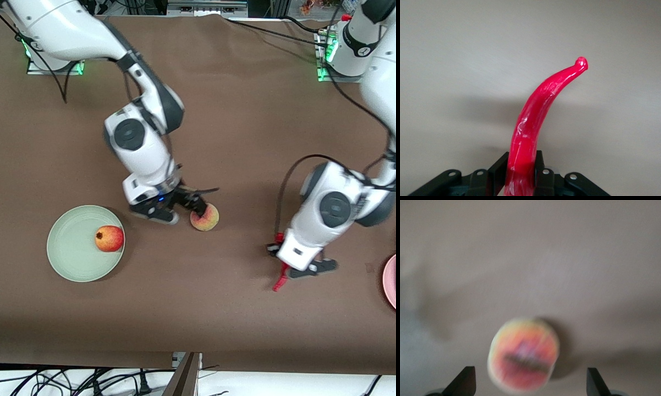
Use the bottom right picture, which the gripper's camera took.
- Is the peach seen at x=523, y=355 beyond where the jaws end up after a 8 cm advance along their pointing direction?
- No.
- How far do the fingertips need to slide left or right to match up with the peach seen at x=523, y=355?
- Left: 1.3 cm.
